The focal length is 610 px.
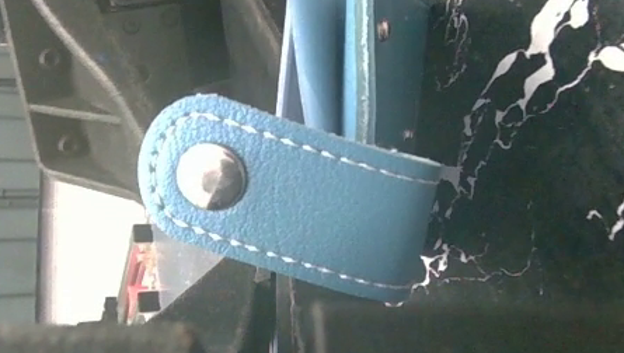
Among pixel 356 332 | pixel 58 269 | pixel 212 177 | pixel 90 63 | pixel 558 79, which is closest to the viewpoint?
pixel 356 332

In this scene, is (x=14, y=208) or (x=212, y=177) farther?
(x=14, y=208)

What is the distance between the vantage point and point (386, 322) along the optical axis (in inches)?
1.41

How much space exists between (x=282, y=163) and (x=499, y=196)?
13.8cm

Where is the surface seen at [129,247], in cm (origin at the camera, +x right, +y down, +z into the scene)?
(-27.9, 10.7, 92.5)

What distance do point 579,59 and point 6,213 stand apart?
2.597 metres

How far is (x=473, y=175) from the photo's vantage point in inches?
8.71

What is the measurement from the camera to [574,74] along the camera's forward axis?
0.587 feet

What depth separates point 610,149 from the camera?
16.8cm

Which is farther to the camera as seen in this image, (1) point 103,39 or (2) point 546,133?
(2) point 546,133

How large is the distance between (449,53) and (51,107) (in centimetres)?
14.5

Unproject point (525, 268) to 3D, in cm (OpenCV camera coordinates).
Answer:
(6.8, 2.9, 19.9)

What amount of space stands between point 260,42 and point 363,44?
0.100 meters

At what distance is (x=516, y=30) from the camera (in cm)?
20.0

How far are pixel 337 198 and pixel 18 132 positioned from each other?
9.345ft

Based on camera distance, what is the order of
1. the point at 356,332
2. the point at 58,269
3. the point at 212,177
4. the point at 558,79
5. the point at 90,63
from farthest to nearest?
the point at 58,269 > the point at 558,79 > the point at 90,63 > the point at 212,177 > the point at 356,332

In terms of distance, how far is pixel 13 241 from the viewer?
2.356 m

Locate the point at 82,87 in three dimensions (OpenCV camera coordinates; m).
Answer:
(-0.073, -0.028, 0.189)

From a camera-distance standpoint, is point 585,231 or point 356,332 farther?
point 585,231

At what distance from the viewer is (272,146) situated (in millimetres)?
89

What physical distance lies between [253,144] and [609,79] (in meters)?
0.122

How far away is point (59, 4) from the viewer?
16.7 cm

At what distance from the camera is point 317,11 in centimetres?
10.7
